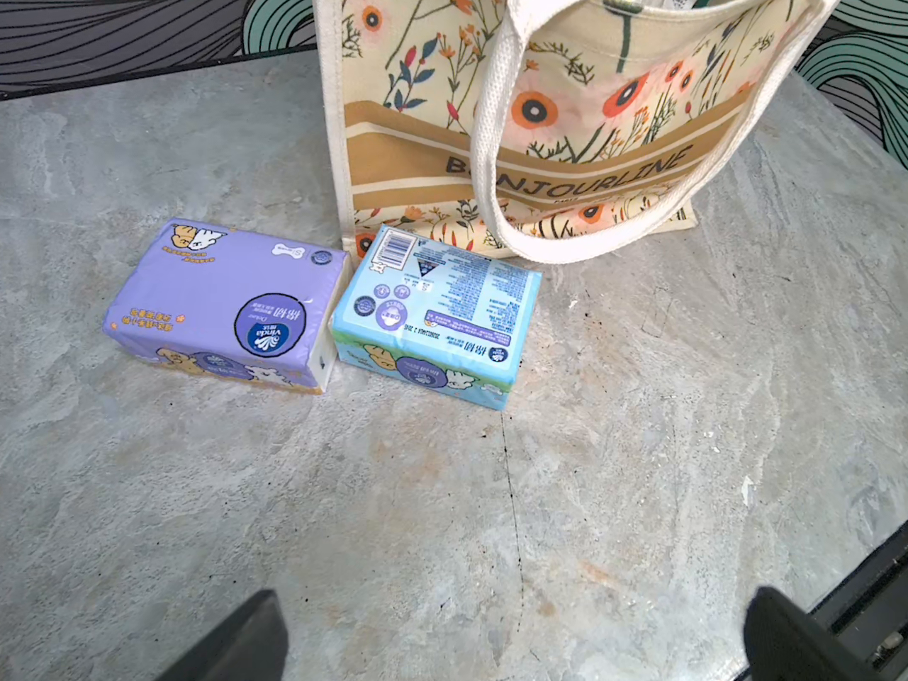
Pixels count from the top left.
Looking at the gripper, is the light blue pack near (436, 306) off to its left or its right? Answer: Easy: left.
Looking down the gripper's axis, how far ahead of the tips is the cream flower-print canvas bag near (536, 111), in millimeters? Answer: 256 mm in the pointing direction.
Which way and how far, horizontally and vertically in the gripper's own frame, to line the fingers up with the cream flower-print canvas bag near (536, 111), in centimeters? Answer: Shift 1.3 cm right and 6.9 cm up.
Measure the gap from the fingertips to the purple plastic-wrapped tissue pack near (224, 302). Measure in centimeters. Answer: About 32.1 cm straight-line.
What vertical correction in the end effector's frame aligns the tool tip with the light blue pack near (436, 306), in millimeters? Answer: You'd move 57 mm down.
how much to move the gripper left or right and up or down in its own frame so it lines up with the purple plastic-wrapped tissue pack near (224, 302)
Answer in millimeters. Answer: Go 203 mm left and 46 mm down.
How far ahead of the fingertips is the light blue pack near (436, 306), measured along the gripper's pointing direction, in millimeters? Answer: 262 mm along the approach axis.
